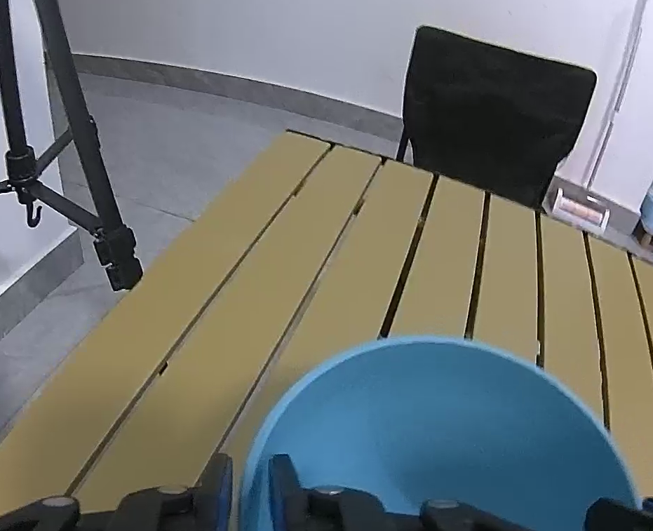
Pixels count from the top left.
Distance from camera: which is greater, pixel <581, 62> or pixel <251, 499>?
My answer is pixel <581, 62>.
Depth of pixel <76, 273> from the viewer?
Somewhere near 1.071 meters.
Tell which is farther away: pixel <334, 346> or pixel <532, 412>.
My answer is pixel <334, 346>.
